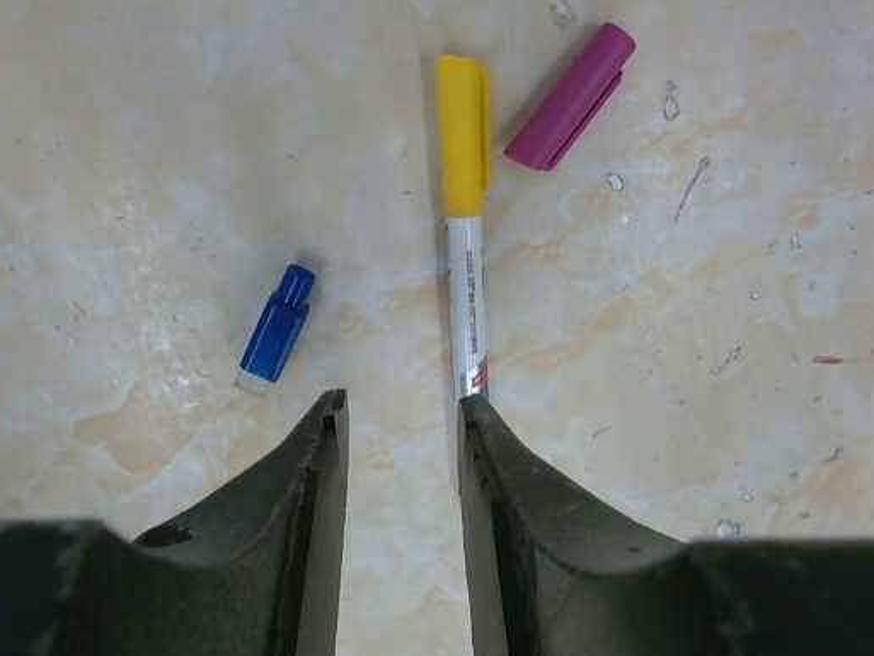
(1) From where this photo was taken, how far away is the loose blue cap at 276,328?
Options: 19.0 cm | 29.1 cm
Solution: 19.0 cm
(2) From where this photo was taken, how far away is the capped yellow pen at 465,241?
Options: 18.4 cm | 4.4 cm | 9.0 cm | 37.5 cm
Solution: 18.4 cm
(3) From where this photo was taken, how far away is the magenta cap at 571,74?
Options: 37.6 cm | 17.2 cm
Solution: 17.2 cm
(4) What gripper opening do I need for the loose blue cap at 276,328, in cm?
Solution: 1.2 cm
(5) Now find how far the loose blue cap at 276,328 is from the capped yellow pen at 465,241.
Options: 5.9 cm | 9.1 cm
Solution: 5.9 cm
